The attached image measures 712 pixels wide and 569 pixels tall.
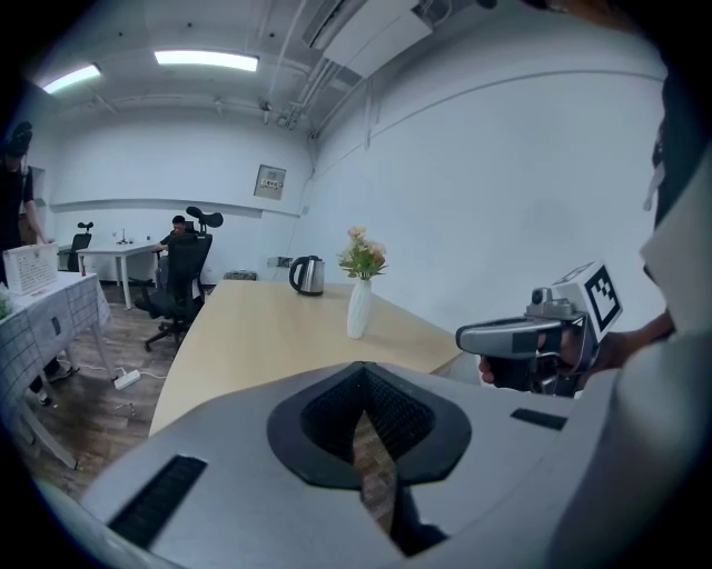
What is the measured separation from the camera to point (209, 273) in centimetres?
224.3

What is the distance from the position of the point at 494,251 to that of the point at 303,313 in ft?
2.735

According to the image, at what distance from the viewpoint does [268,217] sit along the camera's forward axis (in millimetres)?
2484

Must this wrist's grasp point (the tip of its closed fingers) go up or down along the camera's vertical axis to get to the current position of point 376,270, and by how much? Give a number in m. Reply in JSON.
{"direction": "up", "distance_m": 0.094}

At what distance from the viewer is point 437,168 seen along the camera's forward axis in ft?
2.530

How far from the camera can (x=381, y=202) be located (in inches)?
45.67

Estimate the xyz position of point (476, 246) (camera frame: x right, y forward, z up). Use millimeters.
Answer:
(510, 634, 161)

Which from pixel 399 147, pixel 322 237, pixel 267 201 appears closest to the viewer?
pixel 399 147

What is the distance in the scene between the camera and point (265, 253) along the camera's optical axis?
8.615ft

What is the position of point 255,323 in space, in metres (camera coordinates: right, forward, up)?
(-0.356, 0.515, -0.141)

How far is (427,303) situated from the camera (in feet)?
2.760

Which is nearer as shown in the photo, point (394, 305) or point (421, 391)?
point (421, 391)

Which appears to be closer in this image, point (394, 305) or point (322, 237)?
point (394, 305)

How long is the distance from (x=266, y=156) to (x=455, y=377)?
3498 millimetres

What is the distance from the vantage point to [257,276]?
2.655 metres

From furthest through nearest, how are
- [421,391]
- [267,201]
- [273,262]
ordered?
[273,262] → [267,201] → [421,391]

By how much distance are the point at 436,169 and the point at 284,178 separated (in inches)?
101.80

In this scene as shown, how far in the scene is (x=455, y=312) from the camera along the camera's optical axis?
0.713 m

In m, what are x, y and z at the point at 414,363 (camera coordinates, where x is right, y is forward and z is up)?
(0.168, 0.468, -0.246)

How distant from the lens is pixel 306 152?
2.420 meters

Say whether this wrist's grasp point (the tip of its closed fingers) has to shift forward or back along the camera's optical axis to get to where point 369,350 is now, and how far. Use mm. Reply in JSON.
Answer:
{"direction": "forward", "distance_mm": 398}

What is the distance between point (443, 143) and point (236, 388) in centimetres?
131.8

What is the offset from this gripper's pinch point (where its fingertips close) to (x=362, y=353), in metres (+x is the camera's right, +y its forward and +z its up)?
(0.001, 0.371, -0.160)

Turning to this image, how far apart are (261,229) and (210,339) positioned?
2641mm

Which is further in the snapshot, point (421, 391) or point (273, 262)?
point (273, 262)

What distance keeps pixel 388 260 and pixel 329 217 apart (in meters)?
1.121

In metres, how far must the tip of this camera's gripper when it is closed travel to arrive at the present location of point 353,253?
0.417
